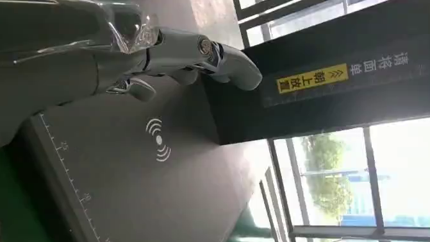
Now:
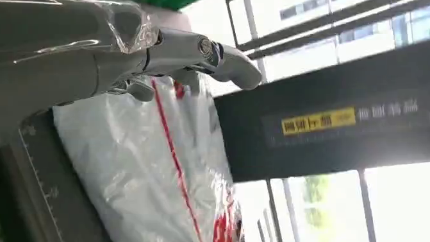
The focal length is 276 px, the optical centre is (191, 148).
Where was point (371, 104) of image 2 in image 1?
[362, 59]
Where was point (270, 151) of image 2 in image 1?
[266, 110]
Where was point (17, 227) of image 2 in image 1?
[35, 175]
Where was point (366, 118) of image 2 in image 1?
[359, 72]
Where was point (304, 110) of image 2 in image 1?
[297, 68]
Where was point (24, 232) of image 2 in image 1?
[41, 179]
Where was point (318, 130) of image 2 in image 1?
[312, 87]
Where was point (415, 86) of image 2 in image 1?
[406, 39]
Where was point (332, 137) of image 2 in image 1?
[325, 94]
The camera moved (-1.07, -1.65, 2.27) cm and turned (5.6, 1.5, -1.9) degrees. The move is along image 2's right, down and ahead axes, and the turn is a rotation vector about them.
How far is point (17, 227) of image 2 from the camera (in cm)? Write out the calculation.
Match in image 1: (35, 175)
Lens distortion: small
Corrected for the turn = (35, 175) rotated by (-5.6, -1.5, 1.9) degrees = (22, 198)
Parallax in y = 198 - 227 = -29 px
Pixels from centre = 198 - 148 = 50 px
Depth = (focal length × move down - pixels from centre × move ahead) / parallax = (276 × (-1.65) - 50 × 2.27) / (-29) = (-455.4 - 113.5) / (-29) = -568.9 / (-29) = 19.6 cm
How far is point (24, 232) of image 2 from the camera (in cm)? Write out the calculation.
Match in image 1: (41, 179)
Lens distortion: small
Corrected for the turn = (41, 179) rotated by (-5.6, -1.5, 1.9) degrees = (28, 202)
Parallax in y = 202 - 232 = -30 px
Pixels from centre = 202 - 148 = 54 px
Depth = (focal length × move down - pixels from centre × move ahead) / parallax = (276 × (-1.65) - 54 × 2.27) / (-30) = (-455.4 - 122.58) / (-30) = -577.98 / (-30) = 19.3 cm
